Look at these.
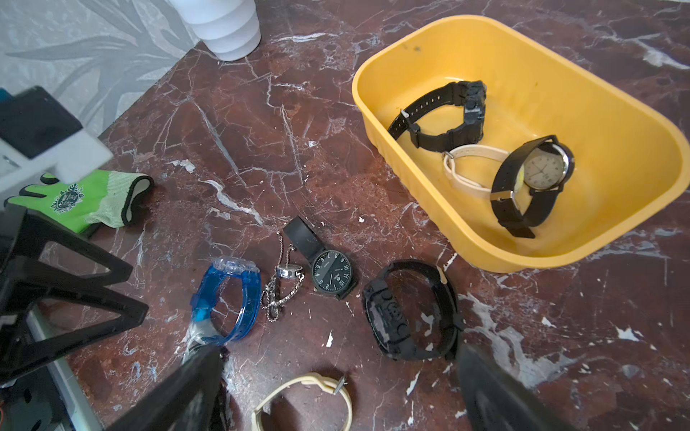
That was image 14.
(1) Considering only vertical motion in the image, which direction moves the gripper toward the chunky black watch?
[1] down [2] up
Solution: 2
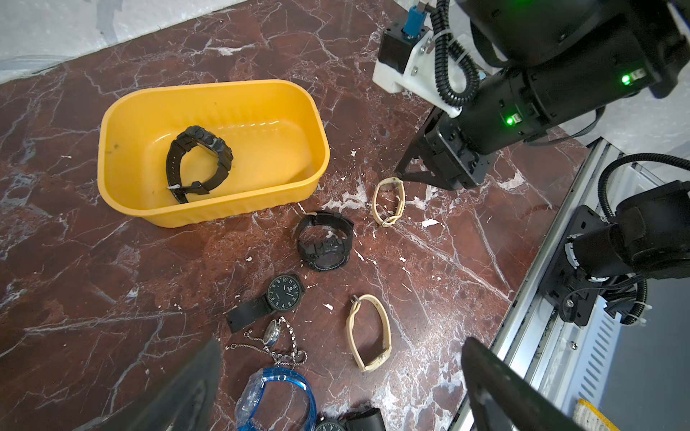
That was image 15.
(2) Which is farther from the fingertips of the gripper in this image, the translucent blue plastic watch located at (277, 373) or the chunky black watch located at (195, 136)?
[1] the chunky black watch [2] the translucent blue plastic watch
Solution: 1
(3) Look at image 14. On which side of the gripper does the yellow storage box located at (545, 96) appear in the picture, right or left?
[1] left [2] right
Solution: 2
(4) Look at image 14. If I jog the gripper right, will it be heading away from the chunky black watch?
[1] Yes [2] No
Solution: 2
